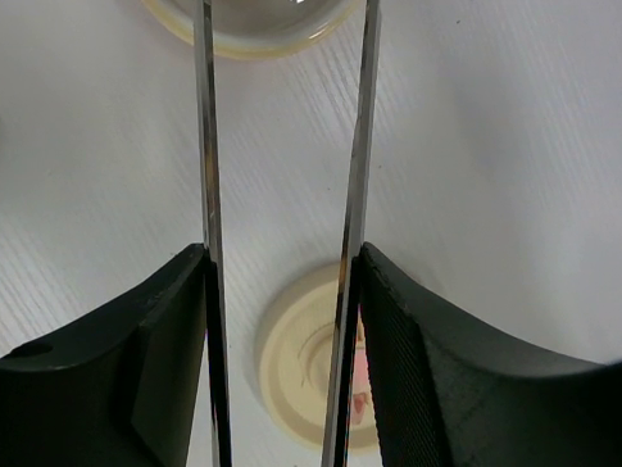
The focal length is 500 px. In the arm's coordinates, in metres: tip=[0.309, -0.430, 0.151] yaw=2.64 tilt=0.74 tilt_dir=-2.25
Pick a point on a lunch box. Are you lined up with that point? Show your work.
Lunch box: at (245, 42)
Spot straight below the gripper: (245, 191)
Error right in the picture ≈ -0.003 m
Error up in the picture ≈ 0.072 m
Picture right, in the arm's axes = (cos(yaw), sin(yaw)) = (cos(2.64), sin(2.64)) = (-0.877, 0.481)
Picture up, in the arm's axes = (-sin(yaw), cos(yaw)) = (-0.481, -0.877)
Move = error right × picture right + error up × picture up = -0.003 × (-0.877, 0.481) + 0.072 × (-0.481, -0.877) = (-0.032, -0.065) m
Goal = tip + move = (0.309, -0.430) + (-0.032, -0.065) = (0.277, -0.495) m
Length of the move = √((-0.032)² + (-0.065)²) = 0.072 m
Lined up (within 0.02 m)? 0.072 ≥ 0.02, so no
